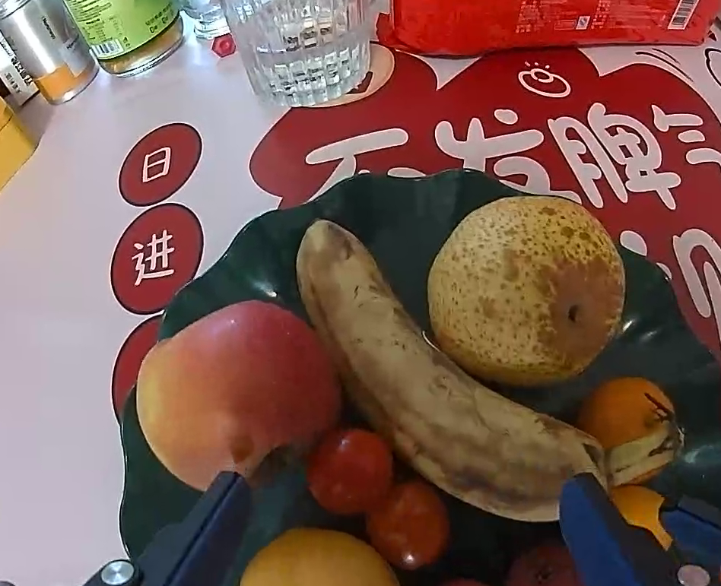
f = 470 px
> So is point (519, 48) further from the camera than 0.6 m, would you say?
no
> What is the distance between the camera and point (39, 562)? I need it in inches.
about 6.4 in
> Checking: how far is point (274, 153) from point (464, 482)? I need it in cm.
about 19.3 cm
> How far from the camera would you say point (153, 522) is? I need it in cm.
about 14.6 cm
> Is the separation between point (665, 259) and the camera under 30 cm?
yes
